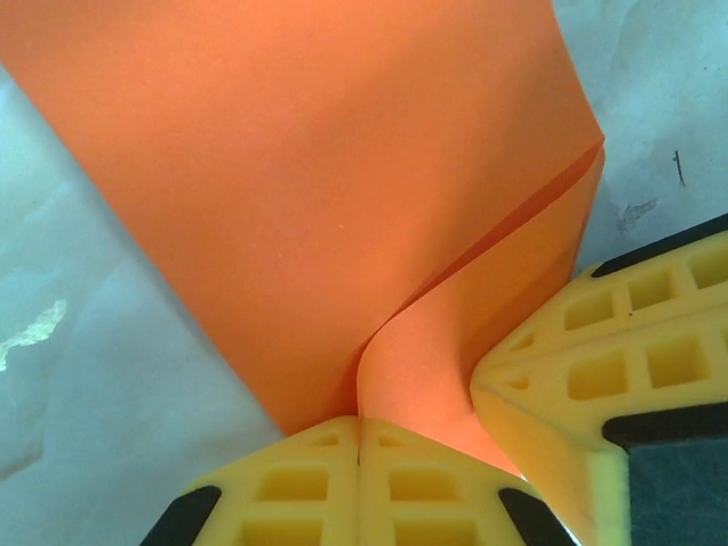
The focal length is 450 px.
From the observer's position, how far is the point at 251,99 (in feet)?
0.252

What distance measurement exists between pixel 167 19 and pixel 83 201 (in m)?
0.032

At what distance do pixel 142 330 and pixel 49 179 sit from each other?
0.090 ft

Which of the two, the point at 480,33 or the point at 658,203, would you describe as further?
the point at 658,203

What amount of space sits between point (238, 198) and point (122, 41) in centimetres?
2.9

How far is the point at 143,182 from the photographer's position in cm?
7.3

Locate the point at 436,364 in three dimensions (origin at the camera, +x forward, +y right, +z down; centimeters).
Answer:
(9.6, 1.7, 1.9)

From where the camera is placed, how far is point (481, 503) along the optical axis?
0.060m

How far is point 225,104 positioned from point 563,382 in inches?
2.91

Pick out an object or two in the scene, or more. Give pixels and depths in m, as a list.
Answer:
- orange paper (320, 193): 0.084 m

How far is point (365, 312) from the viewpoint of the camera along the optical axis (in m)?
0.090

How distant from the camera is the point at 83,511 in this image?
77 mm

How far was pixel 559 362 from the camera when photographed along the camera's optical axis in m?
0.080

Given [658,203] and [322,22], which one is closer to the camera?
[322,22]

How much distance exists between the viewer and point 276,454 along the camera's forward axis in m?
0.074

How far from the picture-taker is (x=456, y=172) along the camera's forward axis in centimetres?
9.3

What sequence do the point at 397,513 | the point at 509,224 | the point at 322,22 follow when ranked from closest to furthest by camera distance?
the point at 397,513 → the point at 322,22 → the point at 509,224

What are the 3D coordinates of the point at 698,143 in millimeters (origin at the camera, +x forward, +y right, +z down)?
(119, 92, -36)
